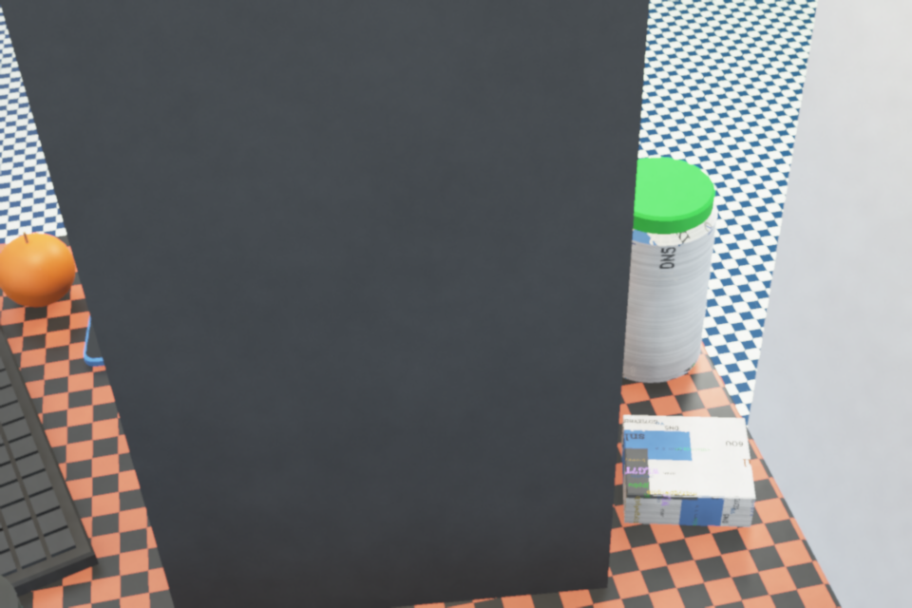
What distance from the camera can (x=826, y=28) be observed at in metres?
1.12

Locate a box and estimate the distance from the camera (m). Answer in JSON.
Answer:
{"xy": [687, 471], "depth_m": 0.844}

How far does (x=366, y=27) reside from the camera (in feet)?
1.79

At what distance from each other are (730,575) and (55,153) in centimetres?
48.9

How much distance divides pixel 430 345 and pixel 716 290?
1597mm

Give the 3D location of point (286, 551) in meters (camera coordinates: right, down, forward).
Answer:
(-0.100, 0.146, 0.763)

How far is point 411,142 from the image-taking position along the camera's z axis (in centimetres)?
58.4

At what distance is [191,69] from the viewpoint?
21.69 inches

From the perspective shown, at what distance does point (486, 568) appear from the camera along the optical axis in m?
0.79

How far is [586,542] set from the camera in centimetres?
78.2

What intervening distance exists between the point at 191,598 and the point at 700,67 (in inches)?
85.95

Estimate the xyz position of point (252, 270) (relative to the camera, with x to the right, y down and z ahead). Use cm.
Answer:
(-9.8, -1.6, 62.4)

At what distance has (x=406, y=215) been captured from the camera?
61.0cm

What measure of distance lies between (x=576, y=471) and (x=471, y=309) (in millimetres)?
141

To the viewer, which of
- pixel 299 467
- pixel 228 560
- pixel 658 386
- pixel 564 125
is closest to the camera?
pixel 564 125

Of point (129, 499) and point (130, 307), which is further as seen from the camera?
point (129, 499)

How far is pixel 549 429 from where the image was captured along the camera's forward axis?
2.344 ft

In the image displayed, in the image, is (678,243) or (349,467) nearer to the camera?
(349,467)
